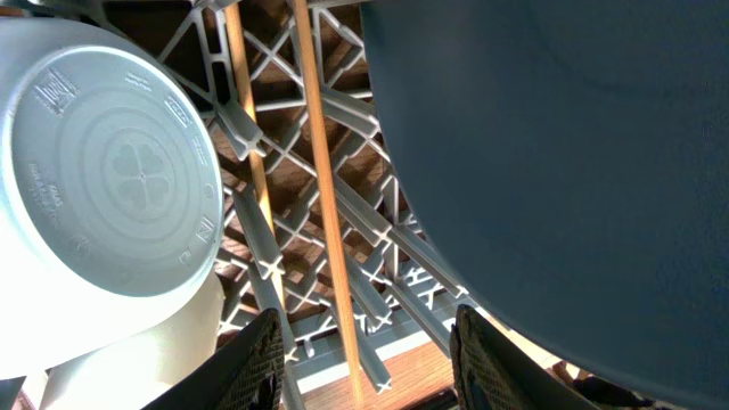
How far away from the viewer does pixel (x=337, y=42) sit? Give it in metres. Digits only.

0.214

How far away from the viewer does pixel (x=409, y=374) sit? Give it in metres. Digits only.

0.384

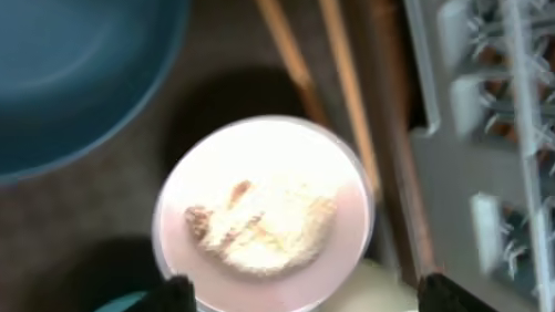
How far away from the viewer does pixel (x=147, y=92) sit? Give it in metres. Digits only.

0.169

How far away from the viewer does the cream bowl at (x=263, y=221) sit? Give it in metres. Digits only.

0.241

